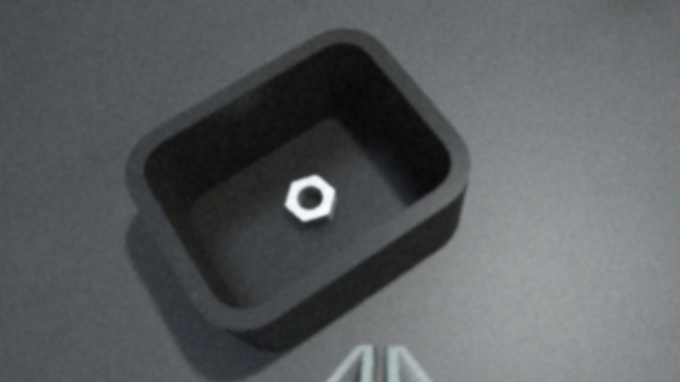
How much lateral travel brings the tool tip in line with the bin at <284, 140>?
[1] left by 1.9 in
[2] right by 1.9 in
1
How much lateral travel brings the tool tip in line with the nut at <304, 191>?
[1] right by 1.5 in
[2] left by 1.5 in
2
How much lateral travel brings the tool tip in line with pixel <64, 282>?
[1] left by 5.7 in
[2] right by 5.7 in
1
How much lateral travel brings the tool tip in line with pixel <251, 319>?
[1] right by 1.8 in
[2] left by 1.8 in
2
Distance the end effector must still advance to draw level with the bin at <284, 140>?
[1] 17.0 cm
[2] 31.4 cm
1
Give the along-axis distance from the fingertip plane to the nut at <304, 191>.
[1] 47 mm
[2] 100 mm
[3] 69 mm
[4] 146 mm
4
